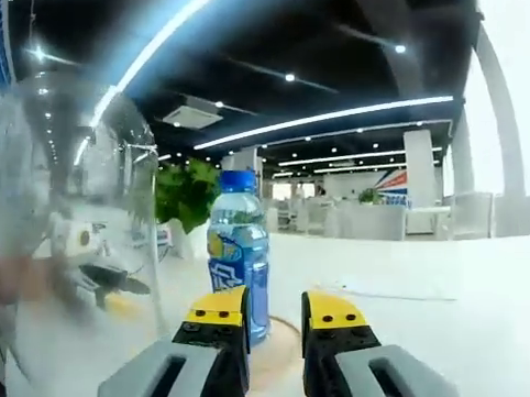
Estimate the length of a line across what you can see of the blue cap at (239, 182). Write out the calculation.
Physical size ≈ 3.8 cm
Edge pixels: (220, 182), (255, 182)
Apparent size = 255 - 220 = 35 px
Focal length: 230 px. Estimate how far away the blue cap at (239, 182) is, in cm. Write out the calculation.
Distance = focal length × physical size / apparent size = 230 × 3.8 / 35 = 25.0 cm
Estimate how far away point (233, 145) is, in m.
5.025
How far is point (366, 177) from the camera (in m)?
4.658
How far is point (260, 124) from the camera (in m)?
4.657
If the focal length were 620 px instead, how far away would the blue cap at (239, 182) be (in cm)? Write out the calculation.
Distance = focal length × physical size / apparent size = 620 × 3.8 / 35 = 67.3 cm
